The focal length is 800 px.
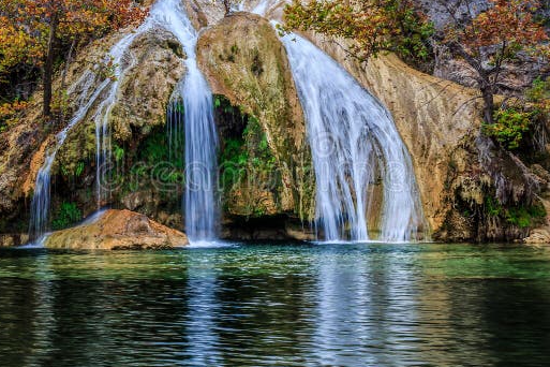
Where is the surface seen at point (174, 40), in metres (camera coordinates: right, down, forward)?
(-3.44, -4.88, 26.96)

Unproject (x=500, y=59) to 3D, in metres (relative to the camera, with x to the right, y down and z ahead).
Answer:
(7.33, -4.04, 25.99)

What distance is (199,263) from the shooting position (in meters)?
16.1

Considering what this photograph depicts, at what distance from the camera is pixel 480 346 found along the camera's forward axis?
7.62m

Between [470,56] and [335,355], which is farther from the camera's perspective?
[470,56]

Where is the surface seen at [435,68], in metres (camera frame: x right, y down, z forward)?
(6.71, -4.82, 33.27)

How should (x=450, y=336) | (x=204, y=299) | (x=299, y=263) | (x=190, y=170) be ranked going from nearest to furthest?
(x=450, y=336) → (x=204, y=299) → (x=299, y=263) → (x=190, y=170)

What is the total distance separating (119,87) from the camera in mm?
24548

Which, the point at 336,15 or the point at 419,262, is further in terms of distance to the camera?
the point at 336,15

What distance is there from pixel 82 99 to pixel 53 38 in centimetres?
214

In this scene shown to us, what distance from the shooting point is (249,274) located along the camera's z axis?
554 inches

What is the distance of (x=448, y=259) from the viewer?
17.6 metres

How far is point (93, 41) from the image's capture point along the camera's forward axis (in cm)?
2835

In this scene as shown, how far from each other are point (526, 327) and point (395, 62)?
22.0 metres

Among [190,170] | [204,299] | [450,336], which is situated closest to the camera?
[450,336]

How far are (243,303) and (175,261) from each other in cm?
628

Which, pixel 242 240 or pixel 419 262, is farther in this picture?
pixel 242 240

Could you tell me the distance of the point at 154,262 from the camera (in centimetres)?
1625

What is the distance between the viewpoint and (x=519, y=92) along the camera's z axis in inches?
1319

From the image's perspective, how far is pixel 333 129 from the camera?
25.8m

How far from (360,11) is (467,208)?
297 inches

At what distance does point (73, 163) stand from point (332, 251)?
27.0 feet

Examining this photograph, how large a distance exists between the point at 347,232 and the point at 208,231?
4.25 m
